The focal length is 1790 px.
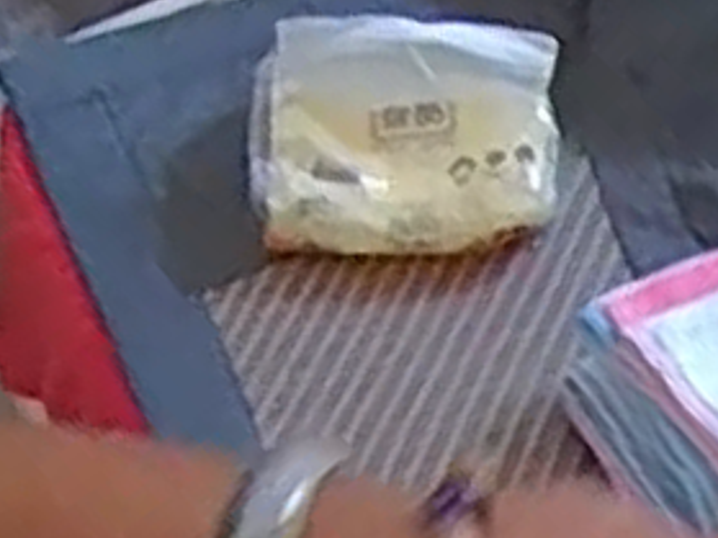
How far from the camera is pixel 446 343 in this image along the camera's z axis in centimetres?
76.4

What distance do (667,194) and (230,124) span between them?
0.193 meters

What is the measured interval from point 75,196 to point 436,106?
0.180 meters

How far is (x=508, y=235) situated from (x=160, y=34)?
23.4 centimetres

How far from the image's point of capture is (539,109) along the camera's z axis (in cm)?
74.7

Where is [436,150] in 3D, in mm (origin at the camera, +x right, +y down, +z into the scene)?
(33, -51, 765)

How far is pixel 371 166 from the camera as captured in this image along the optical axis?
763mm

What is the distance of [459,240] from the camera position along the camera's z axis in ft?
2.434

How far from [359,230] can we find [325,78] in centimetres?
6.8

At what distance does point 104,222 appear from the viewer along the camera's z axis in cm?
83.3

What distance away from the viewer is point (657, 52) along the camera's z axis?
809 mm

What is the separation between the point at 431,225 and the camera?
0.742 meters

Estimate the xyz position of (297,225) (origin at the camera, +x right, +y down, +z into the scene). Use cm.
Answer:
(-2.5, -1.8, 74.8)

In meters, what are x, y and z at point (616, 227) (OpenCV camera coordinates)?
(0.111, -0.018, 0.770)

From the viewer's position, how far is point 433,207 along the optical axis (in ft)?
2.462

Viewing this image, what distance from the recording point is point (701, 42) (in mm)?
796
